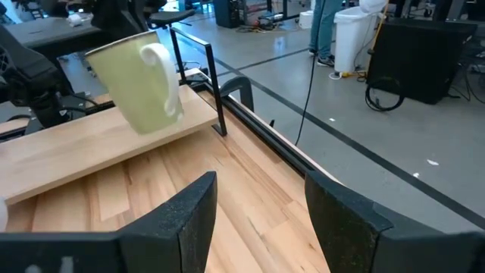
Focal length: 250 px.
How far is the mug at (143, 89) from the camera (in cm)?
29.9
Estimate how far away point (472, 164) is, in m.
1.427
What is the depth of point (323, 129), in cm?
183.5
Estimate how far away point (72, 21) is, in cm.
87.2
